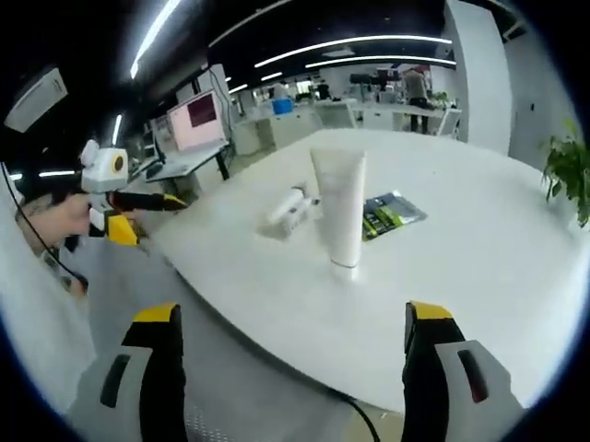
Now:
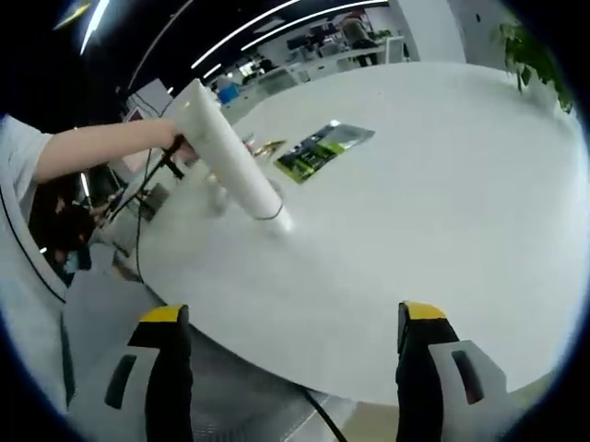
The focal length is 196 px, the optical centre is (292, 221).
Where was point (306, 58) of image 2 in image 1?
[363, 97]
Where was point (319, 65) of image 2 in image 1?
[375, 111]
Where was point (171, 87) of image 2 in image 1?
[230, 77]
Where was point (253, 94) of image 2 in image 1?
[307, 116]
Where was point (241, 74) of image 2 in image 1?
[296, 89]
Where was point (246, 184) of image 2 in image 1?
[349, 241]
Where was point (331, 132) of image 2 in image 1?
[393, 201]
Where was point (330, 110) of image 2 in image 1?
[390, 175]
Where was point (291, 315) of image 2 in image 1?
[349, 344]
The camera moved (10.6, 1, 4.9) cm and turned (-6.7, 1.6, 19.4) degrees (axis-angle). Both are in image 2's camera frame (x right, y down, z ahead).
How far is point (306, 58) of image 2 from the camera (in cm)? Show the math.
In image 1: (363, 97)
Lens distortion: too large to triangulate
Estimated depth ≈ 395.4 cm
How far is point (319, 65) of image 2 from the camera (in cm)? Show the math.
In image 1: (375, 111)
Lens distortion: too large to triangulate
Estimated depth ≈ 174.1 cm
